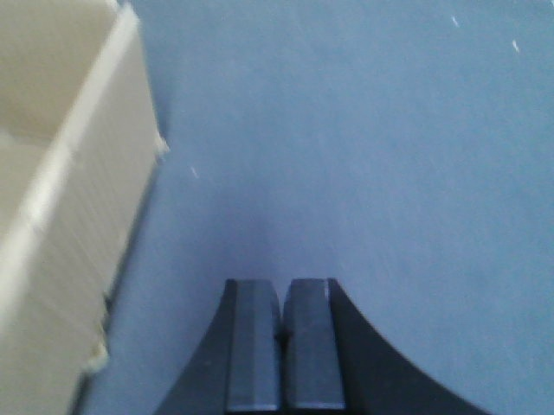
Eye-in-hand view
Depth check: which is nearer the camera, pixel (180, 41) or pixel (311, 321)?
That would be pixel (311, 321).
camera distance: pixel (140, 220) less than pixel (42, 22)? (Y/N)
N
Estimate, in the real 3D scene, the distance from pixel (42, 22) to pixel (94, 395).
~294 mm
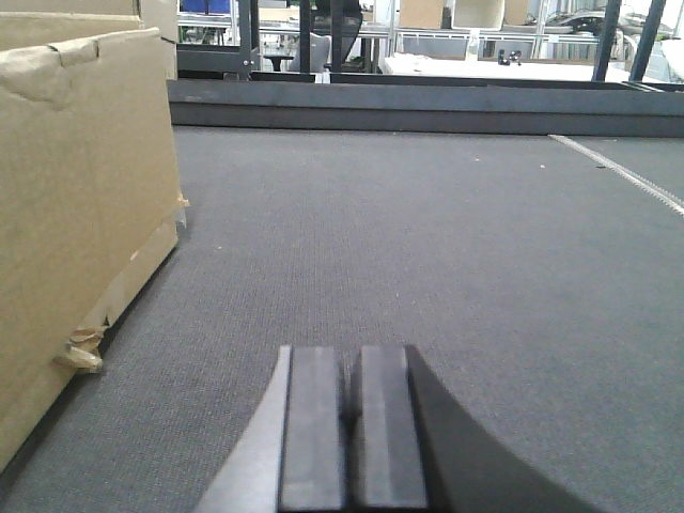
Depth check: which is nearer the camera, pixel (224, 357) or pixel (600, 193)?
That would be pixel (224, 357).
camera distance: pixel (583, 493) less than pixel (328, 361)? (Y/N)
N
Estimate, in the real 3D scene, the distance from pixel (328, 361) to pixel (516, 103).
~939 mm
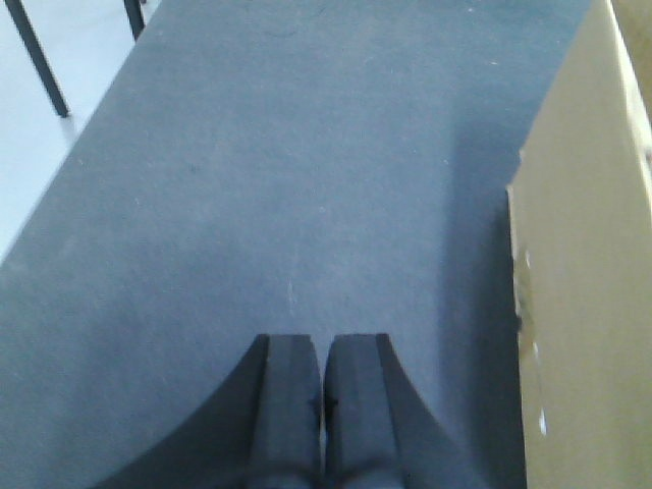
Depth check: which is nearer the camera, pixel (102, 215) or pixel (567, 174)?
That would be pixel (567, 174).
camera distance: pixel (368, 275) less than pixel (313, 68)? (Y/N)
Y
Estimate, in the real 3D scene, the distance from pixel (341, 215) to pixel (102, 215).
~215 mm
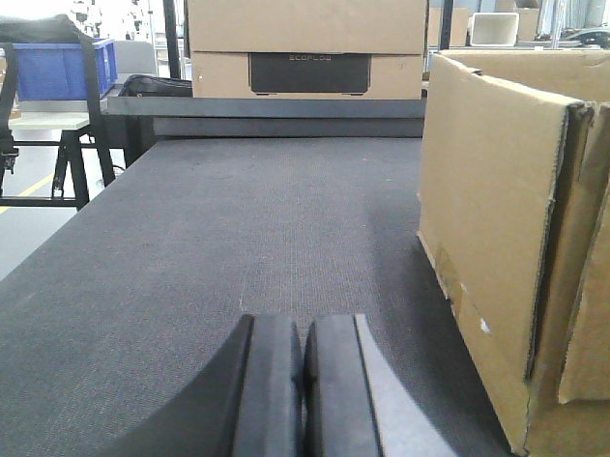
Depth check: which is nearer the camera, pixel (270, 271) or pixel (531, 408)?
That would be pixel (531, 408).
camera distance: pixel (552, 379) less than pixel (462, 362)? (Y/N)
Y
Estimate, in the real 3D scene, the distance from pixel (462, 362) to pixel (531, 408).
~86 mm
